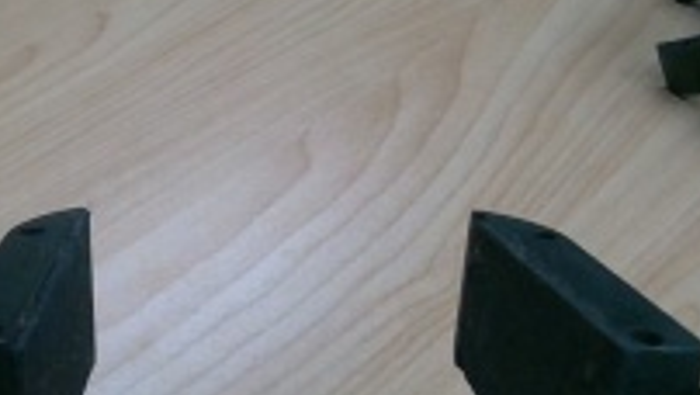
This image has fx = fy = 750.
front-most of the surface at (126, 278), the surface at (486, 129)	surface at (126, 278)
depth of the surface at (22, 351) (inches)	2.6
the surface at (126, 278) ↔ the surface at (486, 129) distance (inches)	5.8
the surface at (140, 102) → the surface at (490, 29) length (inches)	6.1
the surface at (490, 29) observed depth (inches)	13.2
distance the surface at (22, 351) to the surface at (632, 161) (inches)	10.7
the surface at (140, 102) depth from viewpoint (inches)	10.3
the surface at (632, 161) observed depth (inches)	11.9
